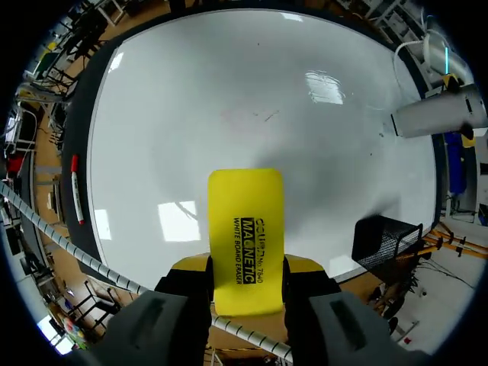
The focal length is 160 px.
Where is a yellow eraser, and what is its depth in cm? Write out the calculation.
Position in the image: (246, 206)
Edge pixels: (209, 243), (283, 241)
Apparent span = sqrt((283 - 209)^2 + (243 - 241)^2) = 74 px
Real span: about 4.4 cm
Distance = focal length * real span / apparent span = 160 * 4.4 / 74 = 9.5 cm
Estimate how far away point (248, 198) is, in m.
0.094
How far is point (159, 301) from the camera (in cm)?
4.7
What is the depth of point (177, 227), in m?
0.204
